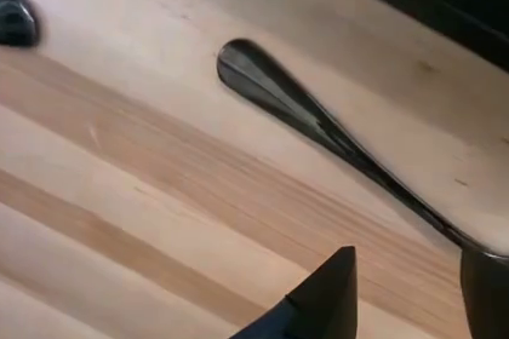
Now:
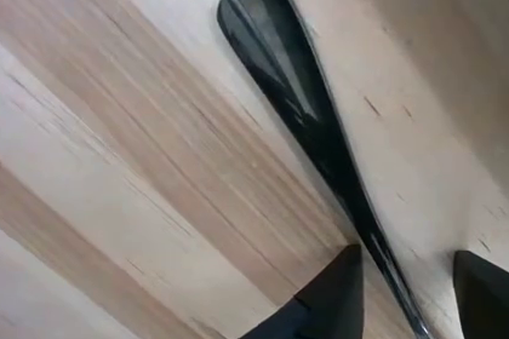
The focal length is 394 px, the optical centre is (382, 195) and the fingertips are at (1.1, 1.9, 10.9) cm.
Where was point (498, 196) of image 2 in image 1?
[456, 142]
